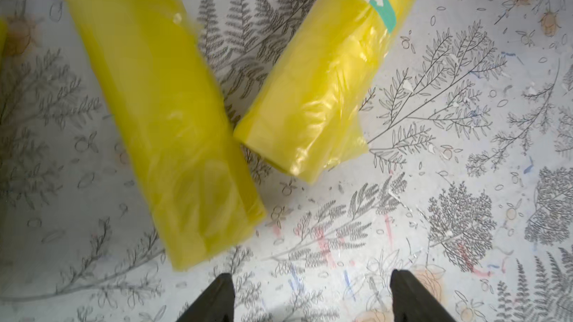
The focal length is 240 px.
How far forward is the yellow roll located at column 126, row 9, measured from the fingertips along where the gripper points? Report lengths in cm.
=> 5.3
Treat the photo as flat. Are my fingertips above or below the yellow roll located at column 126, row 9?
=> below
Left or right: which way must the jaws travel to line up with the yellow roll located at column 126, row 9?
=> left
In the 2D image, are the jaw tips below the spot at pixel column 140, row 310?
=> no
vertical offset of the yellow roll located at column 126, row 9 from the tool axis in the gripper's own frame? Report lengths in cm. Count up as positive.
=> 9.1
